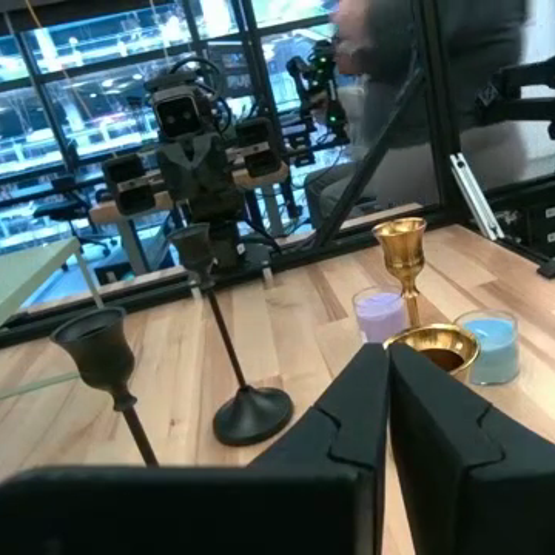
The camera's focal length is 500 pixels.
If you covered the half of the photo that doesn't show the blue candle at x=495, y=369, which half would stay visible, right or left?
Right.
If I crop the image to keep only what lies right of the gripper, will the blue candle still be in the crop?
Yes.
